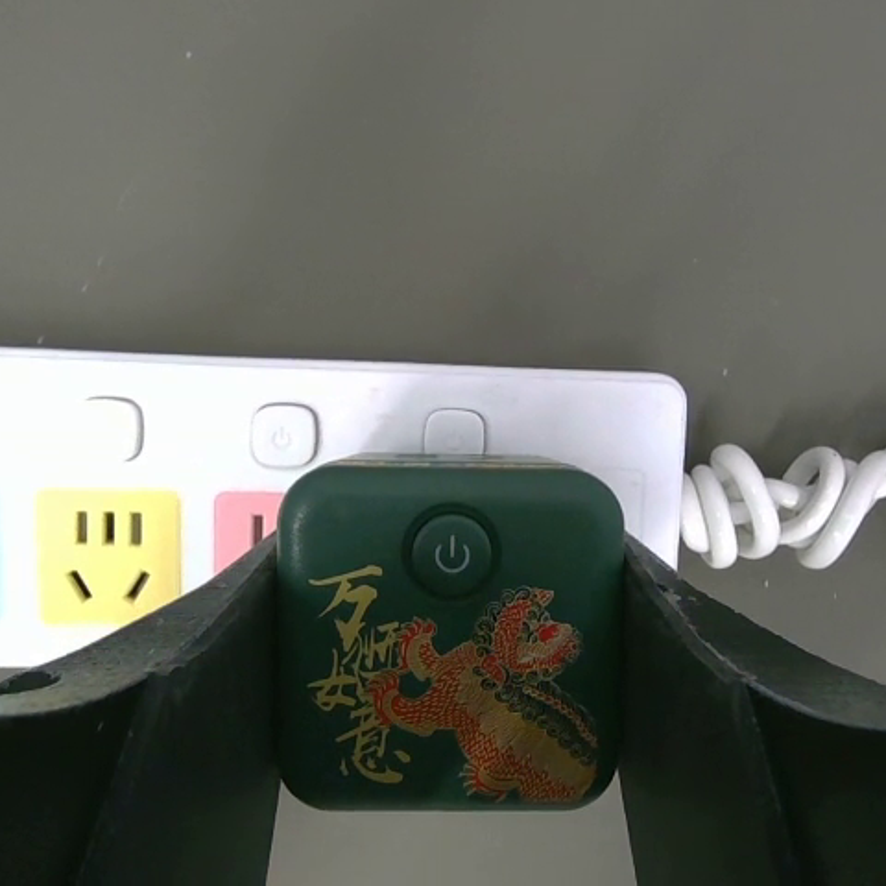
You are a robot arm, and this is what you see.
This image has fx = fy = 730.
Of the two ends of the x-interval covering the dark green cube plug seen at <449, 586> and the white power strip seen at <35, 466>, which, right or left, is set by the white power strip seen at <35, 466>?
left
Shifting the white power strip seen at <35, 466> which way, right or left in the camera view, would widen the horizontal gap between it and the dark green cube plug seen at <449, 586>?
left
